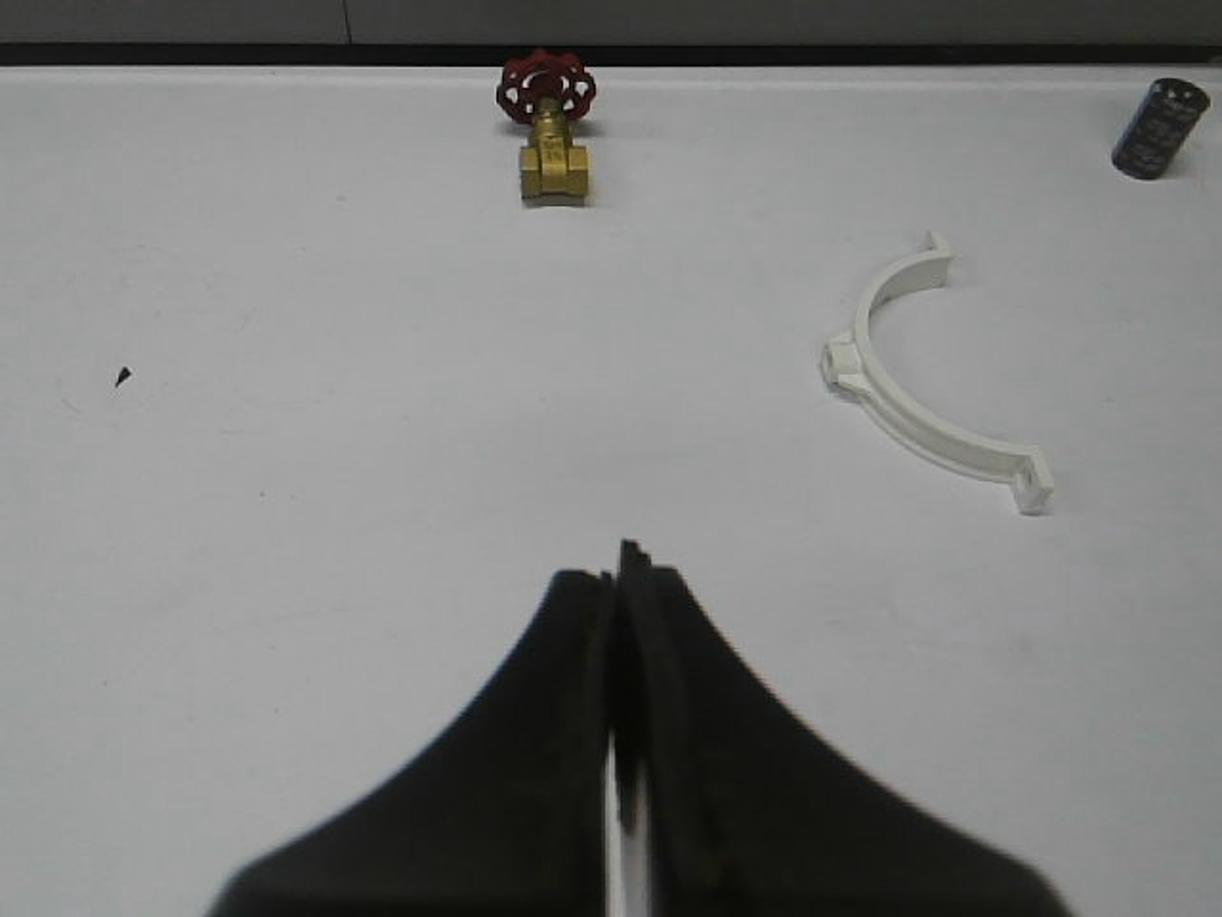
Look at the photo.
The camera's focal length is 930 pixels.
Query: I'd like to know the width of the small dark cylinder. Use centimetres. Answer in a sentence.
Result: I'd put it at 2.8cm.
